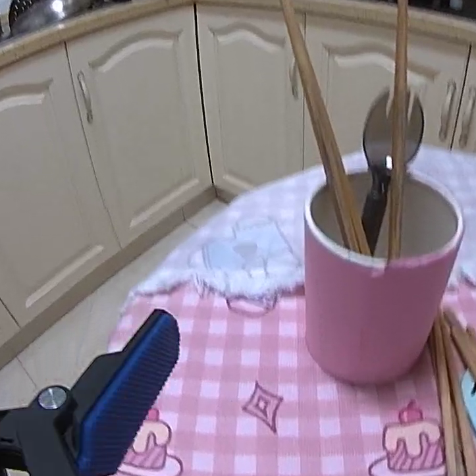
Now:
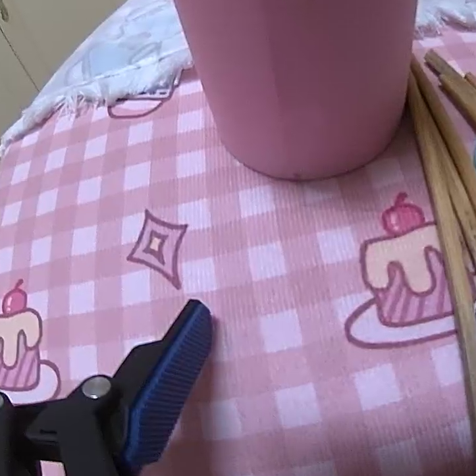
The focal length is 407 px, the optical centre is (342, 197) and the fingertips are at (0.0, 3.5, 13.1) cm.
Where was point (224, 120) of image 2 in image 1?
[314, 341]
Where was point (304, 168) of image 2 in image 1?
[358, 378]
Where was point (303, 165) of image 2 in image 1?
[358, 377]
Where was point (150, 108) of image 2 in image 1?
[260, 311]
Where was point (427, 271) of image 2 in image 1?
[418, 445]
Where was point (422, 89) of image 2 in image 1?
[442, 333]
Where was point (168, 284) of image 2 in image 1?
[268, 429]
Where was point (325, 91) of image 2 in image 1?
[382, 350]
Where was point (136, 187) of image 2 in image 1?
[249, 364]
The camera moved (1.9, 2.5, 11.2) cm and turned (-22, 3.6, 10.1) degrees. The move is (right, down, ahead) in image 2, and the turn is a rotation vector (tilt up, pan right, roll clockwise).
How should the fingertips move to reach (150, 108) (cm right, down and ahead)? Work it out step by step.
In image 1: (260, 311)
Lens distortion: too large to triangulate
Estimated depth ≈ 17.3 cm
Right of the camera ≈ -9.1 cm
Down from the camera ≈ -4.2 cm
Offset = (right, down, depth) - fingertips = (-9.1, -4.2, 17.3) - (0.0, 3.5, 13.1) = (-9.1, -7.7, 4.2) cm
Between the fingers? no
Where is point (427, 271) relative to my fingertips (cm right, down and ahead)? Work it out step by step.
In image 1: (418, 445)
Lens distortion: too large to triangulate
Estimated depth ≈ 13.0 cm
Right of the camera ≈ 2.8 cm
Down from the camera ≈ 2.5 cm
Offset = (right, down, depth) - fingertips = (2.8, 2.5, 13.0) - (0.0, 3.5, 13.1) = (2.8, -1.0, -0.1) cm
Between the fingers? maybe
